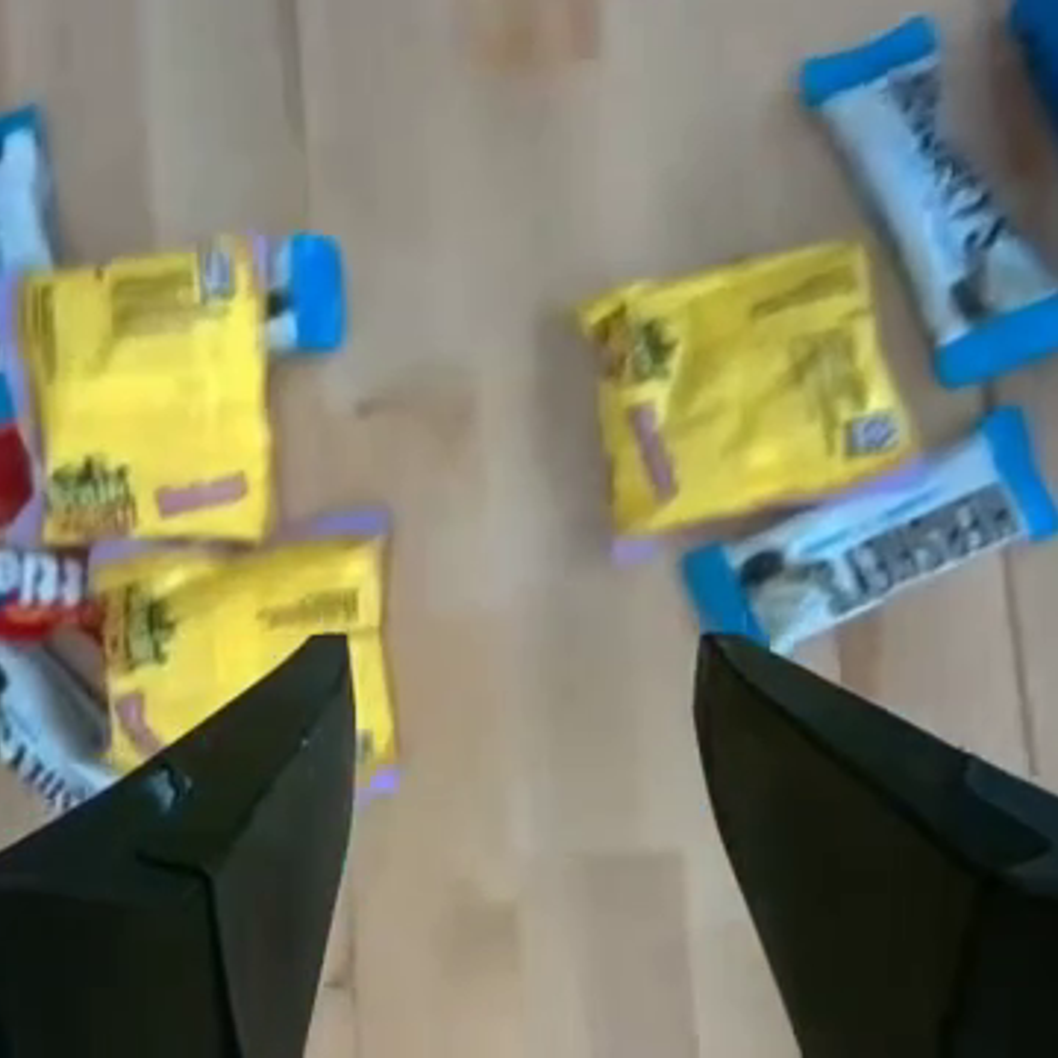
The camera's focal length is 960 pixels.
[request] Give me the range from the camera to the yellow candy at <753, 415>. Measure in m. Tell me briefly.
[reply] Estimated at 0.232 m.
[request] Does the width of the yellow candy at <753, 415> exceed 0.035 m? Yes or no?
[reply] Yes
